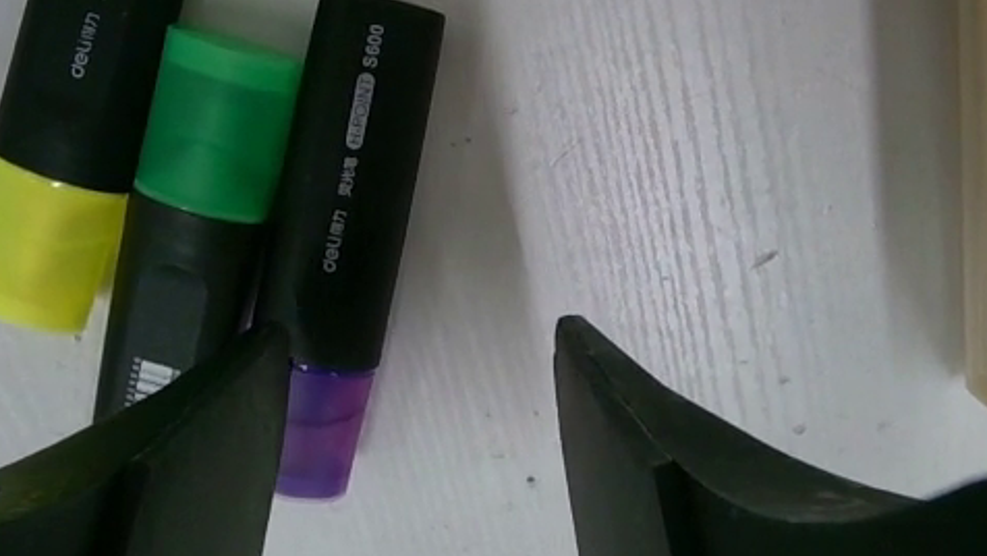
To move the green cap at (222, 108) farther from the frame's centre, would a left or right pan of the camera help? Format: JSON Answer: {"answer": "right"}
Would the green cap at (222, 108) be in the half of this photo touching the neighbouring image if the neighbour went on the right? Format: JSON Answer: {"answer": "no"}
